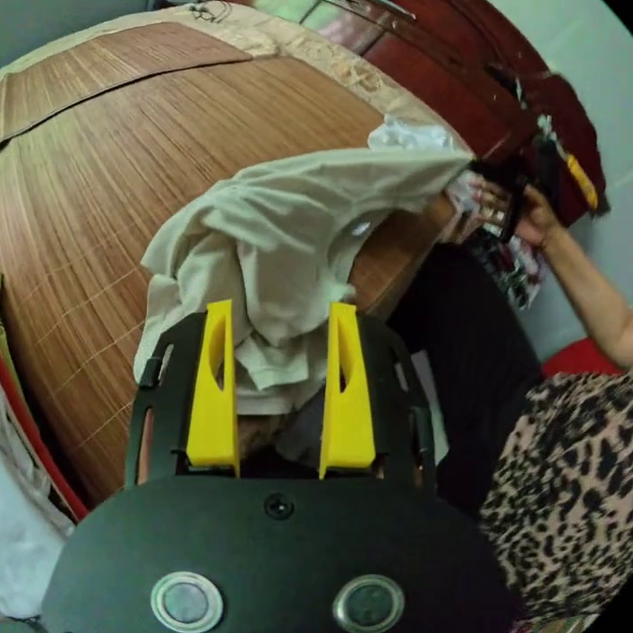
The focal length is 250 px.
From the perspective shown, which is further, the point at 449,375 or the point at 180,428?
the point at 449,375

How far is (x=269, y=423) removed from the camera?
0.919 feet

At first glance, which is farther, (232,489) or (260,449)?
(260,449)

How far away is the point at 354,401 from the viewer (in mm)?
79

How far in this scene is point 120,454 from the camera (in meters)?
0.195

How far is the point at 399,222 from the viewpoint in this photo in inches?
18.19

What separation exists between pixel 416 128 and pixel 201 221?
62.6cm

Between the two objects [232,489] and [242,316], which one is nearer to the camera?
[232,489]

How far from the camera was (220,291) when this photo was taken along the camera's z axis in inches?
8.90

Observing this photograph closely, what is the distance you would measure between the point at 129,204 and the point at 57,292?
0.161 meters

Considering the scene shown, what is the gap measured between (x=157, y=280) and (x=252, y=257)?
0.333 feet

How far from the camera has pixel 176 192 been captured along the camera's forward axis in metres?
0.309

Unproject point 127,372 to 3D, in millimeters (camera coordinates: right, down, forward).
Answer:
(-207, 65, 225)

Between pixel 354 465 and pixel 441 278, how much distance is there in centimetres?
49.3

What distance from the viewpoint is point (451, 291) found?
0.461 m

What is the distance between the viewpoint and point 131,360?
0.231m

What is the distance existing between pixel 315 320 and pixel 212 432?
0.743 ft

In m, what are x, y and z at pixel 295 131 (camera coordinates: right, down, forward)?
(-0.031, -0.394, 0.450)

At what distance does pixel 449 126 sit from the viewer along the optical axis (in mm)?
651

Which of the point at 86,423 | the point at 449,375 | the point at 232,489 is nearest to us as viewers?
the point at 232,489

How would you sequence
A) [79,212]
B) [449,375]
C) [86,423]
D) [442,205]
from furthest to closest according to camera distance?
[442,205]
[449,375]
[79,212]
[86,423]

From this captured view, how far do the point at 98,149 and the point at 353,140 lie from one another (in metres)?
0.544

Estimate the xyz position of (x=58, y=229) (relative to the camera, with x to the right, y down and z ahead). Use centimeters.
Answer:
(-35.8, -12.3, 21.8)
